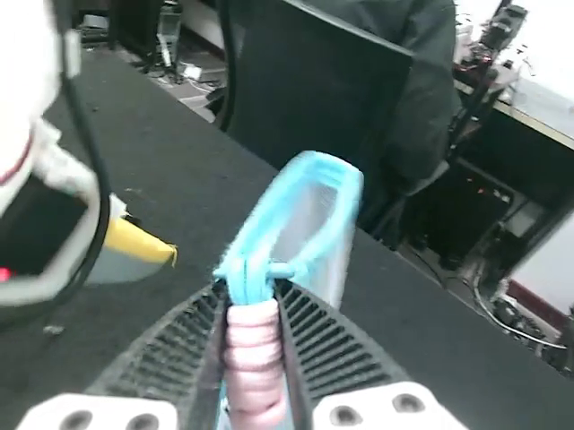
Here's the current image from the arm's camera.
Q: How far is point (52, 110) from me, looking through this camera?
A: approx. 51.7 centimetres
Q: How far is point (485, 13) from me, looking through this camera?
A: approx. 126.3 centimetres
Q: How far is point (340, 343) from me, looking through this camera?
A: approx. 9.4 centimetres
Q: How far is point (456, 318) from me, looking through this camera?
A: approx. 44.3 centimetres
